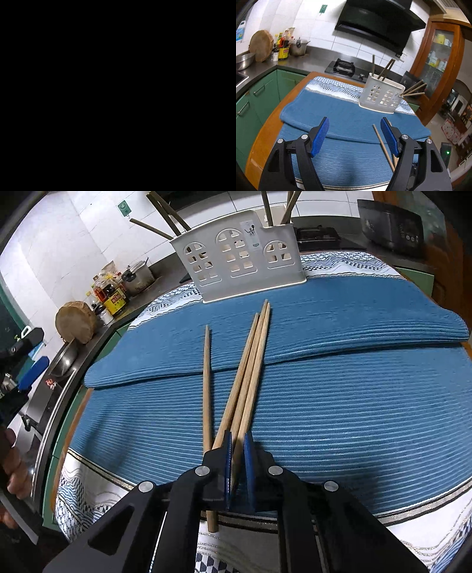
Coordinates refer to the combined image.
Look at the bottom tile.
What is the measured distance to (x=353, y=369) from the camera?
14.0 centimetres

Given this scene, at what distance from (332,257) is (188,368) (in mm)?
385

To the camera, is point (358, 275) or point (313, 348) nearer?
point (313, 348)

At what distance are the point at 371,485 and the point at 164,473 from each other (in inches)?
6.77

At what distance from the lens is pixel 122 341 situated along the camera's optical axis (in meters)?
0.38

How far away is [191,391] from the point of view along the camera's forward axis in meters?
0.20

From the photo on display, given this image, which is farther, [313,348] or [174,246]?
[174,246]

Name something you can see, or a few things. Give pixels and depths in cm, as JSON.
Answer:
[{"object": "blue ribbed cloth", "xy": [338, 402], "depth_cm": 13.0}]

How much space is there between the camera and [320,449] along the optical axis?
4.58 inches

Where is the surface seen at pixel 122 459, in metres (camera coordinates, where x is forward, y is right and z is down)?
(0.175, -0.134, 0.083)

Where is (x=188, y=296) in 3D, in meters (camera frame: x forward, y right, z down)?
(0.375, -0.110, -0.222)

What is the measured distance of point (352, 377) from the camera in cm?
13.7

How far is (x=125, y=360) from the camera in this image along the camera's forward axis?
0.969ft

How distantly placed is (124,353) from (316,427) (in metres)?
0.37

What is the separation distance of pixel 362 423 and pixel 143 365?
11.20 inches

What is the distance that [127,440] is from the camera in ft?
0.62

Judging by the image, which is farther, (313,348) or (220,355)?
(220,355)

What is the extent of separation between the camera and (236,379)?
166 millimetres
